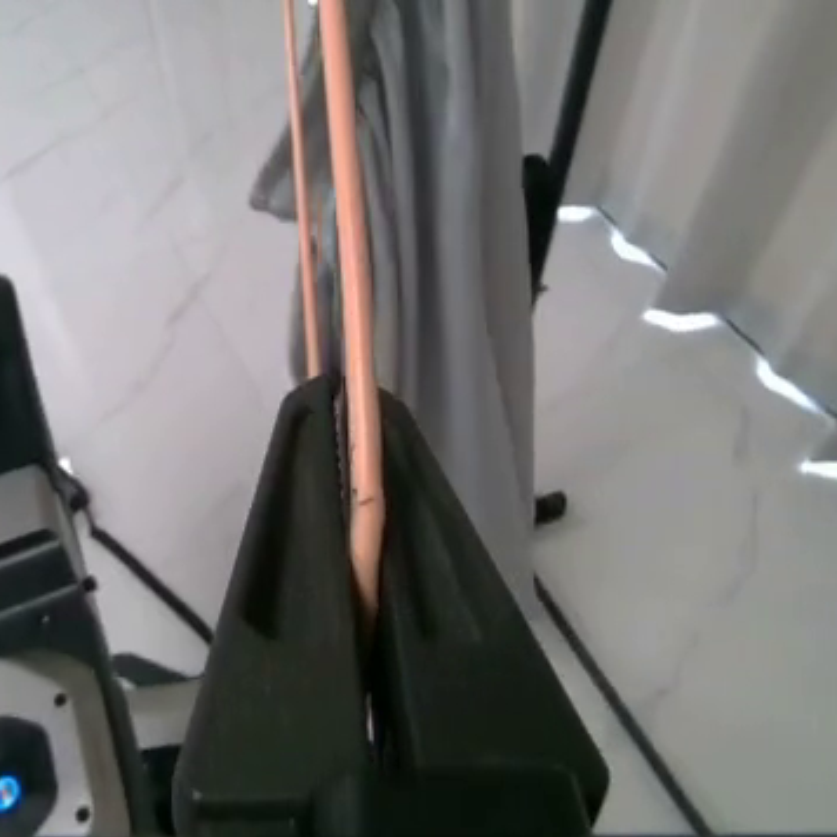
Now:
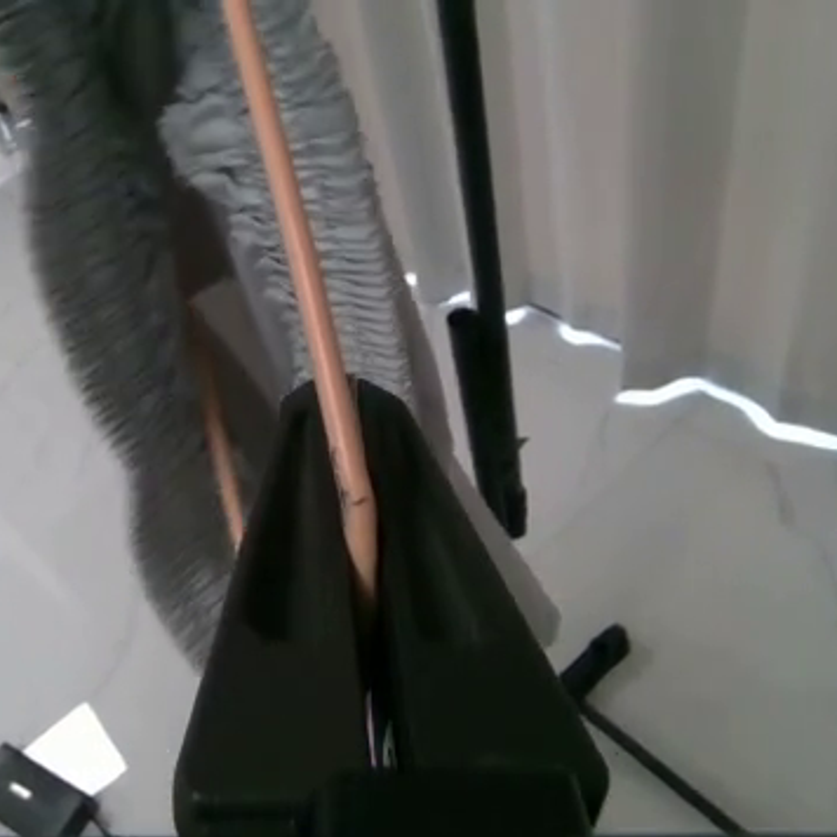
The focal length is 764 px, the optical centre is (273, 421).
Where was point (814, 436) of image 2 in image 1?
[796, 393]
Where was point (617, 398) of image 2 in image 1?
[643, 314]
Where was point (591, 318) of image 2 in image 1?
[649, 234]
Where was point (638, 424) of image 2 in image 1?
[650, 341]
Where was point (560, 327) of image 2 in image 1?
[615, 238]
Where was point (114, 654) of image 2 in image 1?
[131, 391]
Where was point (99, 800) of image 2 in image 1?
[92, 499]
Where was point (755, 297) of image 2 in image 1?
[799, 256]
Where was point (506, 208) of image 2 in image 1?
[612, 102]
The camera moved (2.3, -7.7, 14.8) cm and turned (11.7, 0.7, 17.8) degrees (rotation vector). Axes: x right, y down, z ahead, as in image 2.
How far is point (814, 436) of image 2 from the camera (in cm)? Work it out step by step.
In image 1: (796, 393)
Lens distortion: too large to triangulate
Estimated depth ~ 121.9 cm
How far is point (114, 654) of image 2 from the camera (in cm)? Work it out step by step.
In image 1: (131, 391)
Lens distortion: small
Without the rotation = (131, 391) rotated by (-11.7, -0.7, -17.8) degrees = (141, 593)
Shift in y = 593 - 654 = -61 px
Pixels from centre = 593 - 421 = 172 px
Depth = (focal length * move down - pixels from centre * move ahead) / shift = (764 * (-7.7) - 172 * 14.8) / (-61) = (-5882.8 - 2545.6) / (-61) = -8428.4 / (-61) = 138.2 cm
